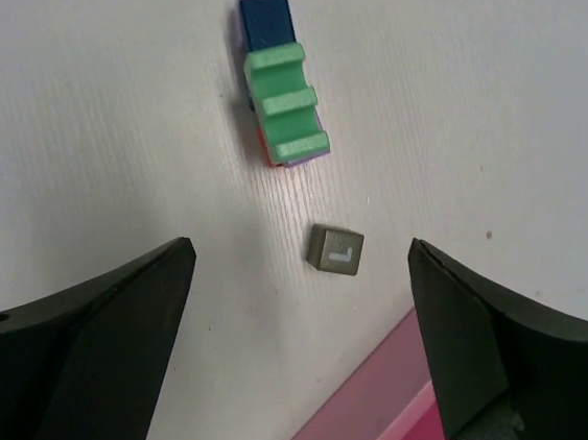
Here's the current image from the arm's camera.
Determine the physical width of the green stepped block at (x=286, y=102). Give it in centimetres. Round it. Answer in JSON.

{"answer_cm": 3}

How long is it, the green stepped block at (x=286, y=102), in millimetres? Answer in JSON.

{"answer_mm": 60}

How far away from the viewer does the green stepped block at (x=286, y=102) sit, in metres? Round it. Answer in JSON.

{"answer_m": 0.22}

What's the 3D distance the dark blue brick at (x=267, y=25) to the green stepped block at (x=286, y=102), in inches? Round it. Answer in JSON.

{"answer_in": 2}

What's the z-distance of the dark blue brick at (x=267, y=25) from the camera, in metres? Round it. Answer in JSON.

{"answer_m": 0.24}

